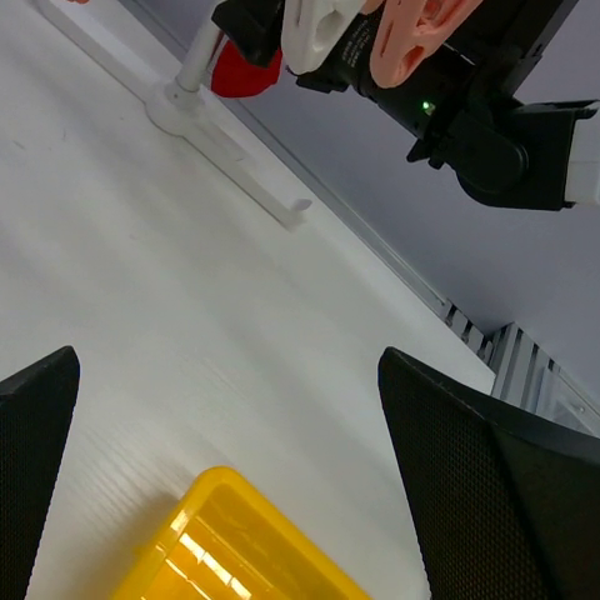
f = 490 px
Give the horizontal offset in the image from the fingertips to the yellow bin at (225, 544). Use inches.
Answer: left: 0.2 inches
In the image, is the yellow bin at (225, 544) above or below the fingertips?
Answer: below
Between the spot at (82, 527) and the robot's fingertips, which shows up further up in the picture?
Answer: the robot's fingertips
